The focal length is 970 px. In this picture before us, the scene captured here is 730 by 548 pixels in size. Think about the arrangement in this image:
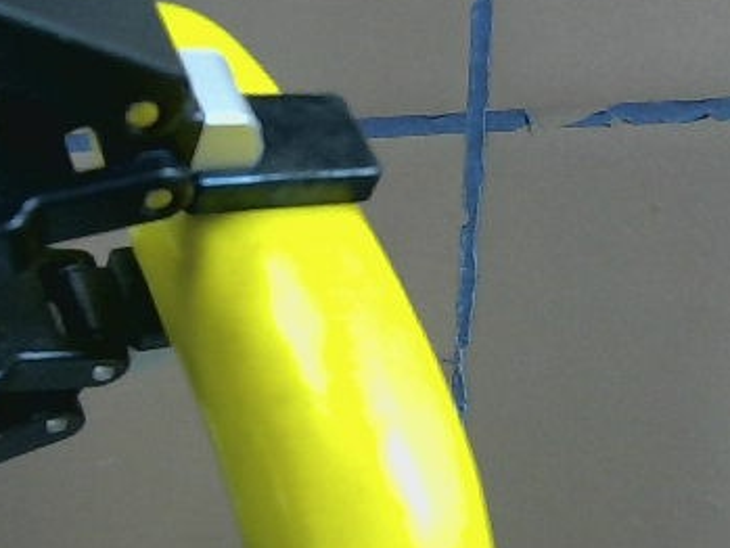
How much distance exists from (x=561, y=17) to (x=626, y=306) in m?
0.134

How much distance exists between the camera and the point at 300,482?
0.157m

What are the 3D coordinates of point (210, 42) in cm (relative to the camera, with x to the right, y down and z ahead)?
(-3.2, -4.7, 20.2)

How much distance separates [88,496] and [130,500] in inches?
0.99

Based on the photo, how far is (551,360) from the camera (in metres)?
0.418

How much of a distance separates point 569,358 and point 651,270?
5.0cm

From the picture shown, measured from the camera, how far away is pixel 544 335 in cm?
42.1

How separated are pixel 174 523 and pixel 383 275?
33.1 centimetres

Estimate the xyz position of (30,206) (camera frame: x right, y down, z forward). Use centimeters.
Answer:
(-5.1, -1.0, 14.8)

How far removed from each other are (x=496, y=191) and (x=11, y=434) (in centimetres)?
29.4

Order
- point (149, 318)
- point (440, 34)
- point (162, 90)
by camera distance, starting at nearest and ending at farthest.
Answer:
point (162, 90), point (149, 318), point (440, 34)

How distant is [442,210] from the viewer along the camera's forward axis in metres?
0.447

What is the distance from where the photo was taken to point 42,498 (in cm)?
49.5

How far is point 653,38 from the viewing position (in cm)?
42.7

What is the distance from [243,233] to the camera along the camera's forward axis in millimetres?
169

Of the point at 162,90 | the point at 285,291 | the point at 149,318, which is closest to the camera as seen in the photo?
the point at 162,90

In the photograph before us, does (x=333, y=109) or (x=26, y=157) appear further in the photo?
(x=333, y=109)

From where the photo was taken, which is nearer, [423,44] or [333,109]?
[333,109]

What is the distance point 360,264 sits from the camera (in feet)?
0.566

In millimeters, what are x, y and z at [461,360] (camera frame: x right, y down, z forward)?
(43, 39, 432)

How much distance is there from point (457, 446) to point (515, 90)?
30.7 cm

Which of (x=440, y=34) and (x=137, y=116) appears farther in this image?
(x=440, y=34)

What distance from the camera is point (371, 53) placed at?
0.473 meters
